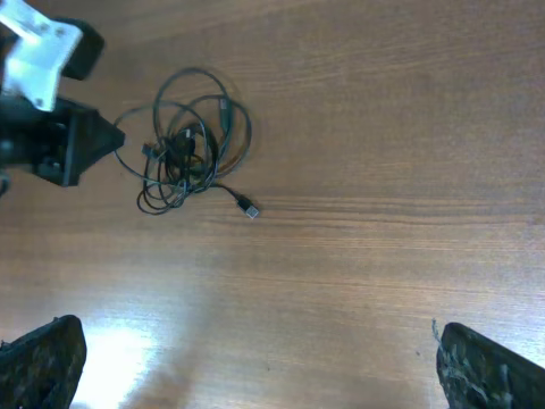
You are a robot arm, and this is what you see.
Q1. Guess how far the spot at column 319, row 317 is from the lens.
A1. ~45.1cm

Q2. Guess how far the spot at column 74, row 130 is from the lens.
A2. ~28.5cm

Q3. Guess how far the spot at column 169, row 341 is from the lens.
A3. ~52.2cm

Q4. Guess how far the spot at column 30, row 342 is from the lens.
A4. ~7.3cm

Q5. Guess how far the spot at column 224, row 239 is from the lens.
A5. ~49.2cm

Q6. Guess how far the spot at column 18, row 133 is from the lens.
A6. ~26.4cm

